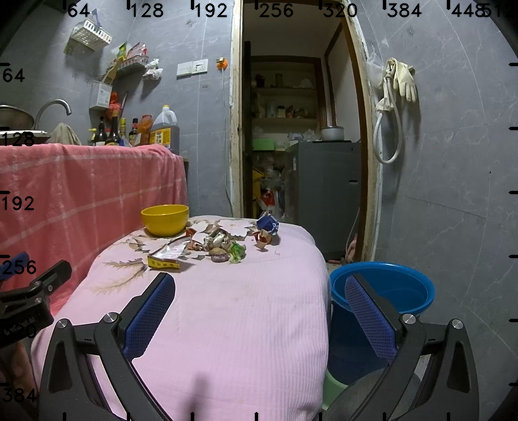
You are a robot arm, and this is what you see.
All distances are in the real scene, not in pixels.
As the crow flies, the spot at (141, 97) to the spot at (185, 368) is 122.1 cm.
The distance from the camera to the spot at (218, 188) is 95.4 cm.
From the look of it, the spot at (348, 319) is 33.0 cm from the camera.
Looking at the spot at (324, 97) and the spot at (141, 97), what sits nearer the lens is the spot at (141, 97).
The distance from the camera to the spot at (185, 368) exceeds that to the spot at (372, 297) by 5.9 cm.
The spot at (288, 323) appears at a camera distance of 20.9 cm.
